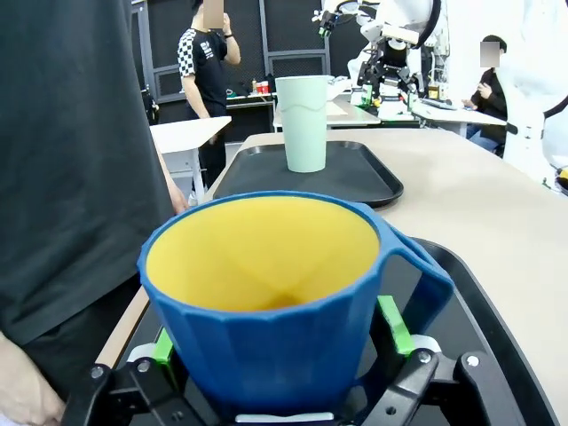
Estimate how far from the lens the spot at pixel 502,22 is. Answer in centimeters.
The camera is 268 centimeters from the spot at pixel 502,22.
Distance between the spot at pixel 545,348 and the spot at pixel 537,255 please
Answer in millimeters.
It comes to 137 millimeters.
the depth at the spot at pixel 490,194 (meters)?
0.41 meters or so.
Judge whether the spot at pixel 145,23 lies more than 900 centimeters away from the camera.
No
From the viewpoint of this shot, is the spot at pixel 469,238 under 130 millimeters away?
No
